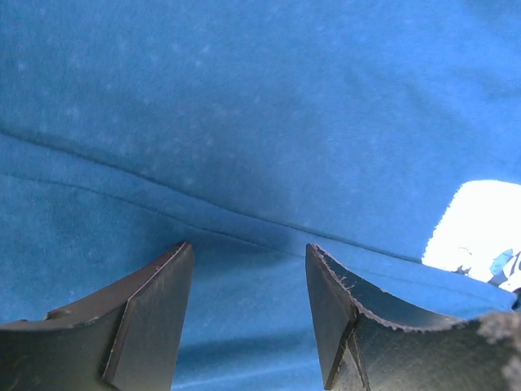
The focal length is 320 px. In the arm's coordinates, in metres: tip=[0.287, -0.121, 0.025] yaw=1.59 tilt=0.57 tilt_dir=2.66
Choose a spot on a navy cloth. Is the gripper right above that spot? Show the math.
Navy cloth: at (252, 130)
Spot straight below the gripper: (241, 238)
Gap right in the picture ≈ 0.007 m
Gap up in the picture ≈ 0.053 m
Picture right, in the arm's axes = (cos(yaw), sin(yaw)) = (cos(1.59), sin(1.59)) = (-0.019, 1.000)
Picture up, in the arm's axes = (-sin(yaw), cos(yaw)) = (-1.000, -0.019)
Move = gap right × picture right + gap up × picture up = 0.007 × (-0.019, 1.000) + 0.053 × (-1.000, -0.019) = (-0.053, 0.006) m
New position = tip + move = (0.287, -0.121) + (-0.053, 0.006) = (0.234, -0.115) m
Distance to move = √((-0.053)² + 0.006²) = 0.053 m
Lined up (within 0.02 m)? 0.053 ≥ 0.02, so no
